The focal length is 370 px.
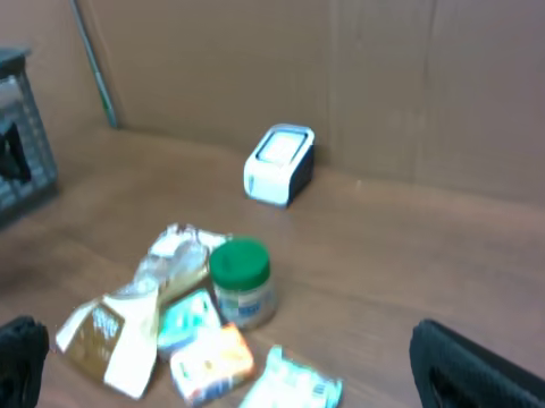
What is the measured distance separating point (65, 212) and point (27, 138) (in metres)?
0.151

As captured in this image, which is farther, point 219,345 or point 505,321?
point 505,321

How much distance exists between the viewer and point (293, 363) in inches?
15.10

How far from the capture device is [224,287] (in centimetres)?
38.4

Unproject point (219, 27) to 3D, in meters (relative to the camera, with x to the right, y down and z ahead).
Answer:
(-0.100, -0.331, 0.681)

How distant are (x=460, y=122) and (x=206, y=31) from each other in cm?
47.8

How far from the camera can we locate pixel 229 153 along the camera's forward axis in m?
0.806

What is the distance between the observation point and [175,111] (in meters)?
0.872

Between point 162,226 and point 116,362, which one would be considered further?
point 162,226

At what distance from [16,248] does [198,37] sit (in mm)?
520

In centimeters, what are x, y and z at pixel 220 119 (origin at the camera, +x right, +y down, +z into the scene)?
(-11.5, -18.6, 80.5)

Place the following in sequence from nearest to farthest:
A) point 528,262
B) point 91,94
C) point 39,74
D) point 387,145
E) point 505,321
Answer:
point 505,321 → point 528,262 → point 387,145 → point 39,74 → point 91,94

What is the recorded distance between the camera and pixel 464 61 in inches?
20.01

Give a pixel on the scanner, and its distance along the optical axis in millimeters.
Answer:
[279,164], 601 millimeters

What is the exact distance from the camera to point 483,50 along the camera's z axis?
1.613 ft

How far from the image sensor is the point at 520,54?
1.557ft

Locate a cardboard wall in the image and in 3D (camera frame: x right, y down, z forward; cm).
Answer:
(387,78), at (17.1, -18.8, 57.0)

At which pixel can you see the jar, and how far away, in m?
(241, 281), 0.377 m

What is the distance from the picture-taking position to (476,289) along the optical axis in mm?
445

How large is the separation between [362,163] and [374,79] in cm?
15.0
